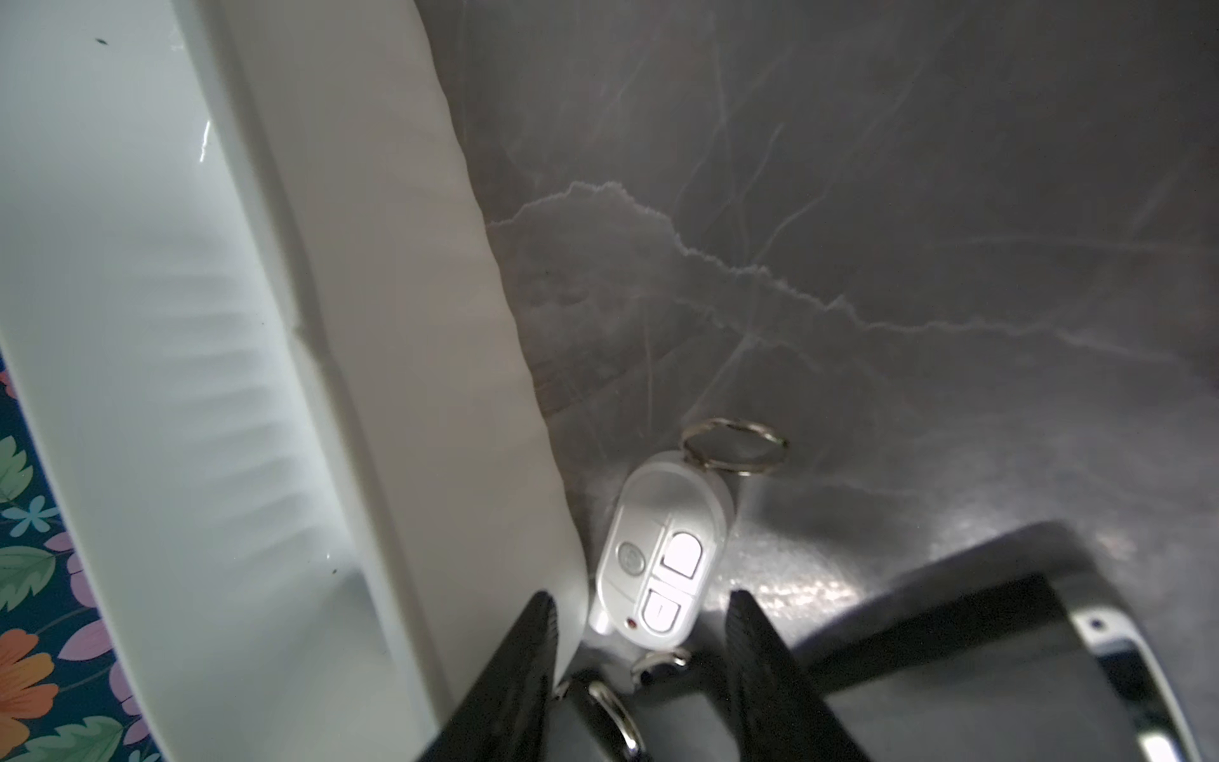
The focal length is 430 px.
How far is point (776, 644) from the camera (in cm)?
7.6
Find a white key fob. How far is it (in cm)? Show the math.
Location: (670, 525)
Edge pixels: (631, 641), (690, 463)
Apparent span = √((690 − 631)² + (641 − 463)²) = 188 px
Actual span ≈ 5.0 cm
Distance from the camera = focal length × actual span ÷ apparent span = 430 × 5.0 ÷ 188 = 11.4 cm
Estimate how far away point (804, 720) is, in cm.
6.1
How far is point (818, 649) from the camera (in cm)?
10.9
